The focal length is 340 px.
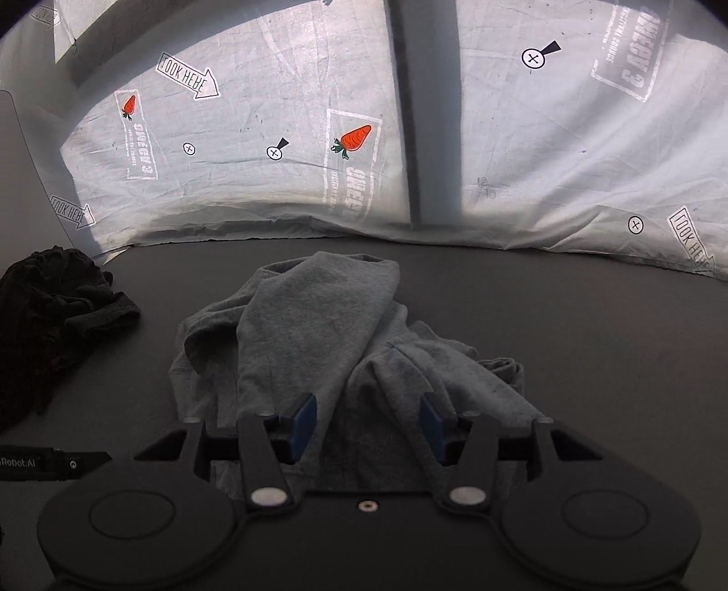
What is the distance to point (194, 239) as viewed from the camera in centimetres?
59.8

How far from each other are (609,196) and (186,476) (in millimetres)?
519

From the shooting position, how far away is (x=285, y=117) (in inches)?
16.66

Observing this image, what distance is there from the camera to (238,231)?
1.865 feet

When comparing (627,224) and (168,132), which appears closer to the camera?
(627,224)

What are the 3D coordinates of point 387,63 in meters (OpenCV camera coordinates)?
(0.020, -0.304, 0.328)

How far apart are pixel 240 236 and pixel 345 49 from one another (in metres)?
0.365

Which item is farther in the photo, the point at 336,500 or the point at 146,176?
the point at 146,176

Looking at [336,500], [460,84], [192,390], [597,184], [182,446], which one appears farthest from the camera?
[597,184]

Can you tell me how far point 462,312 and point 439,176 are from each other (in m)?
0.194

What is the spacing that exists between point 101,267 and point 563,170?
36.82 inches

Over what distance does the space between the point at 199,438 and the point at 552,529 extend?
81mm

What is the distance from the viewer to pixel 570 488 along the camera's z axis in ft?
0.168

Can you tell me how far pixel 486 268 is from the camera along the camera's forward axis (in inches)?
16.19

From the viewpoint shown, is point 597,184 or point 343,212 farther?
point 343,212

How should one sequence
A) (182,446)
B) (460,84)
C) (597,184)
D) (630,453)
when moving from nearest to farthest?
(182,446) → (630,453) → (460,84) → (597,184)

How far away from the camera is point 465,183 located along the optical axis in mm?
424

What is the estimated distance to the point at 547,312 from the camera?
343 millimetres

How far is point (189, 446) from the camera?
0.231 feet

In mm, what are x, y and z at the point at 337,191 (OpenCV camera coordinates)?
(-52, -192, 498)

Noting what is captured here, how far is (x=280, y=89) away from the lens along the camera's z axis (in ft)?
1.274

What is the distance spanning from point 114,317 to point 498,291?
519 millimetres

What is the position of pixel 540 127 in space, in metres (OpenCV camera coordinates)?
(0.210, -0.234, 0.337)
